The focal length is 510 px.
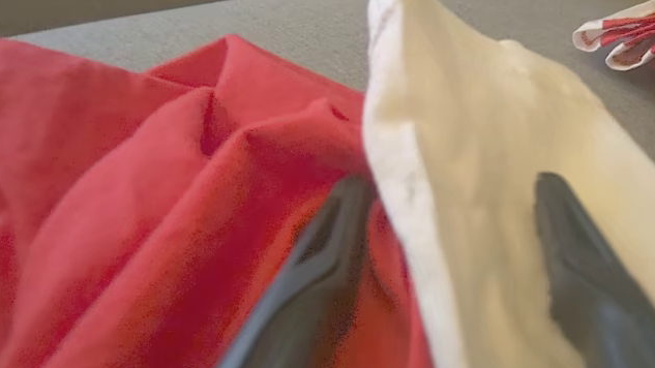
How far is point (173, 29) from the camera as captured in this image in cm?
26.7

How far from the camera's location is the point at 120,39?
0.26m

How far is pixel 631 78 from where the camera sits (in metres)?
0.29

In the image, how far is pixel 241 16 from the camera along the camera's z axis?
0.29 metres

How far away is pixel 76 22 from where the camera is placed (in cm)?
42.4

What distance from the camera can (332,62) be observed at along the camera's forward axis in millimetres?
262

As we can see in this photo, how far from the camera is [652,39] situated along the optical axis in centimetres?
24.5

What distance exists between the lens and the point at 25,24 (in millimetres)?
408

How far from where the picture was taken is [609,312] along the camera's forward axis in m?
0.07
